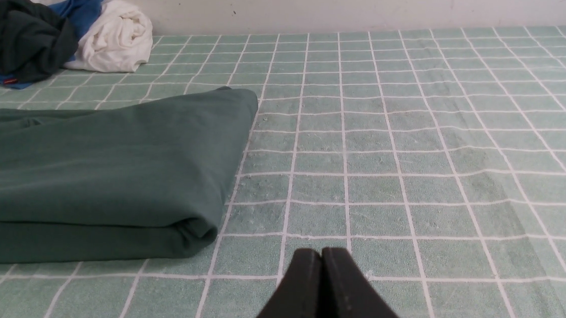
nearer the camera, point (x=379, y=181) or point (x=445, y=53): point (x=379, y=181)
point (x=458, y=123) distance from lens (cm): 48.8
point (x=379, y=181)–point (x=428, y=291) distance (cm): 12.7
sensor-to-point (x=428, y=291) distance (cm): 30.3
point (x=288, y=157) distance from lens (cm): 45.1
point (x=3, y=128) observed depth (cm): 50.8
